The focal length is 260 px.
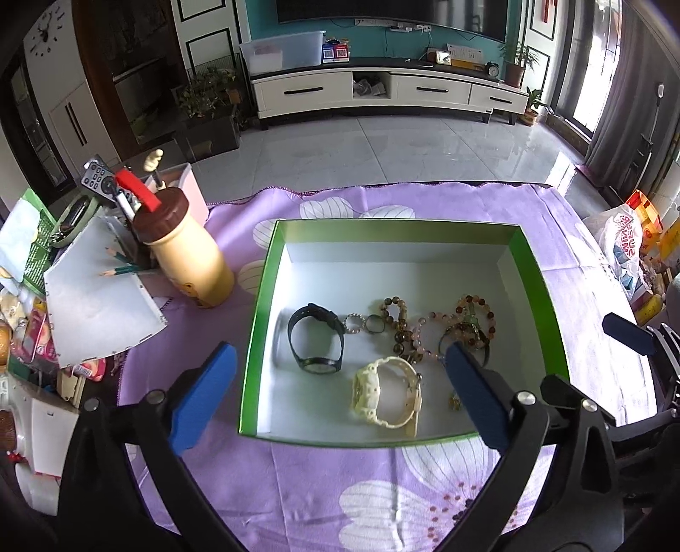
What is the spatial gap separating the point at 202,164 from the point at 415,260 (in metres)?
1.527

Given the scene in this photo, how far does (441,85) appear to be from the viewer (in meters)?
1.323

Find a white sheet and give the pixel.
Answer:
(98, 305)

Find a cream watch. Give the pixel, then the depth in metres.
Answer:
[387,395], 0.226 metres

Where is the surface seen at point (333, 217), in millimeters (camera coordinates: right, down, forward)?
(-9, -74, 369)

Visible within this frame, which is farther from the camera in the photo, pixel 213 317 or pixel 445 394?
pixel 213 317

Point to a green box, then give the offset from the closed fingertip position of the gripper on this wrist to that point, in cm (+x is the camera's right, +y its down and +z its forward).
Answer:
(531, 271), offset (20.6, -3.2, 9.5)

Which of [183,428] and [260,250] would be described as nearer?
[183,428]

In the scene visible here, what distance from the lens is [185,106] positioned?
1.236m

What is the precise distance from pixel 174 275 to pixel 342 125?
156.4cm

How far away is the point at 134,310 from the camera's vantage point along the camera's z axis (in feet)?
0.759

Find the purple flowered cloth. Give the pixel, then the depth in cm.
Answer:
(383, 488), 17.3 cm

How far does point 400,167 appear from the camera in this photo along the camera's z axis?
119.7 centimetres

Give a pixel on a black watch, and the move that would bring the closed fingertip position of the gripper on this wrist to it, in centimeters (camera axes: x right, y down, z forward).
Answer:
(317, 339), offset (-2.3, 3.8, 13.2)

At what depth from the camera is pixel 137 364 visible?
0.784ft

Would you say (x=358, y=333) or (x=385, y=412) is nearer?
(x=385, y=412)

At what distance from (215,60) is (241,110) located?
1.523 ft

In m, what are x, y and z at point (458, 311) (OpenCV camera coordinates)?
(0.129, 0.046, 0.260)

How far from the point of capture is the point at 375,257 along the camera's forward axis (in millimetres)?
306

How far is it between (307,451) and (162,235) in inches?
9.29

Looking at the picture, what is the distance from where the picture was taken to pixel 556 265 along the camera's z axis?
0.301m

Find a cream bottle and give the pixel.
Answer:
(187,259)

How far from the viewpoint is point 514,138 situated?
4.871 feet
